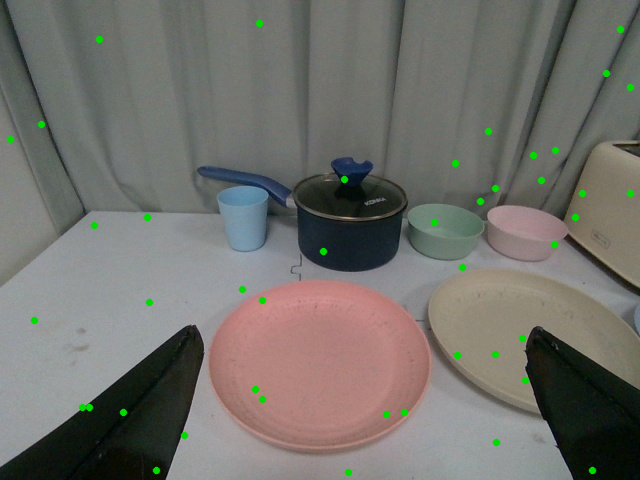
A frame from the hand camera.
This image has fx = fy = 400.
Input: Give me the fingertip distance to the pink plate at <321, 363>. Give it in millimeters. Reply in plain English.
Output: About 342 mm straight-line.
